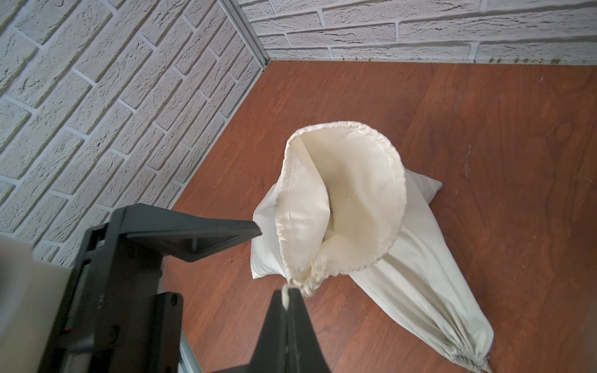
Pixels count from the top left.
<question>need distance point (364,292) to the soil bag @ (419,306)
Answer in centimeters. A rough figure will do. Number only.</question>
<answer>8</answer>
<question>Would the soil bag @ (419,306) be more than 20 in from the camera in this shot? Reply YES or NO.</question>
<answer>NO</answer>
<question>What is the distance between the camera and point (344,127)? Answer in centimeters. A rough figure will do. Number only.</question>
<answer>17</answer>
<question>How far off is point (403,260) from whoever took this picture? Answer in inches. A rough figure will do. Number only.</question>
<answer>10</answer>
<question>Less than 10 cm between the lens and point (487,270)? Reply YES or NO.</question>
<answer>NO</answer>
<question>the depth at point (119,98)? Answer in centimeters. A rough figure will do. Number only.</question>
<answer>53</answer>
